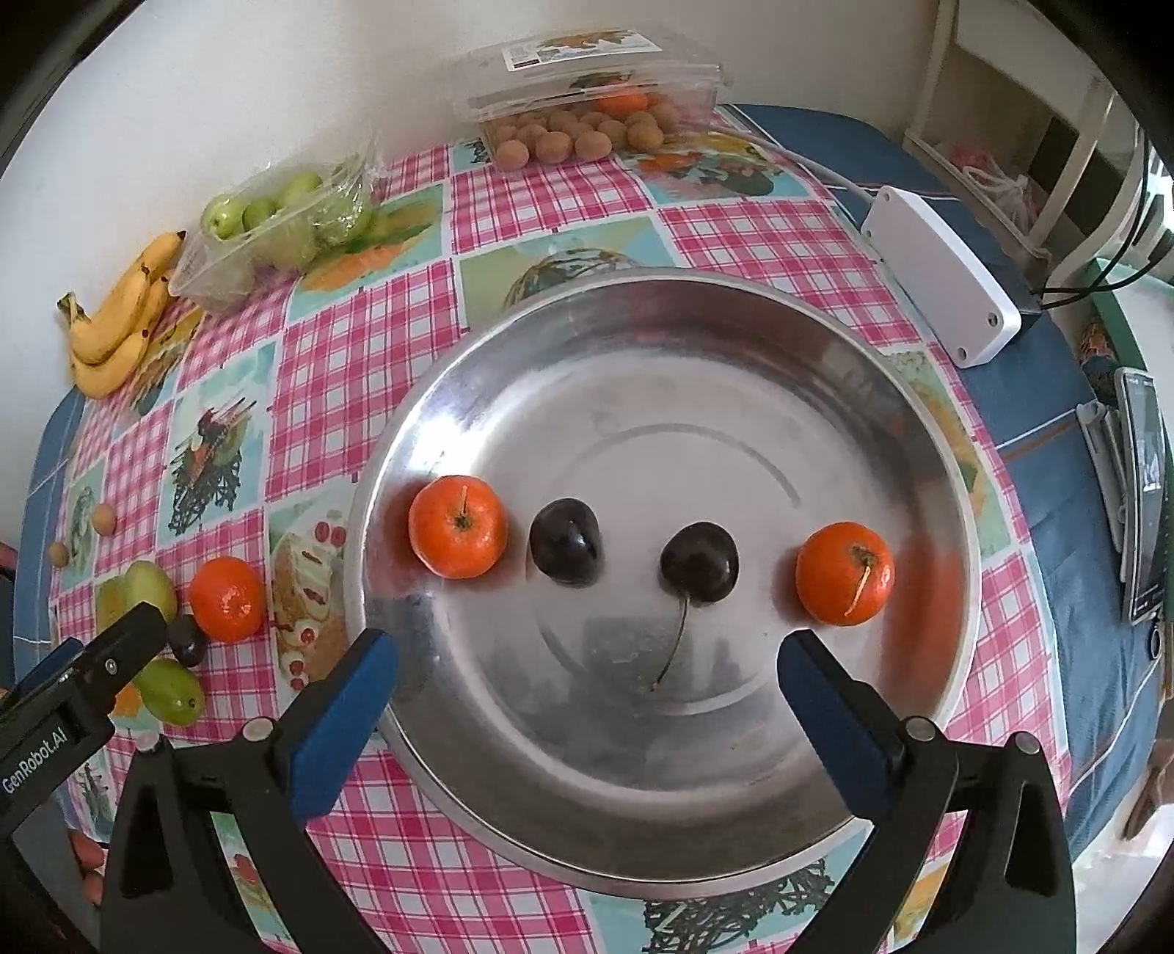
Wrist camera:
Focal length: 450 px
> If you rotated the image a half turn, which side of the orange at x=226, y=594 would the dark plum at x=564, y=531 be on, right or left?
left
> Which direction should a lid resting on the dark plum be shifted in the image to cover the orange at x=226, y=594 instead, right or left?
left
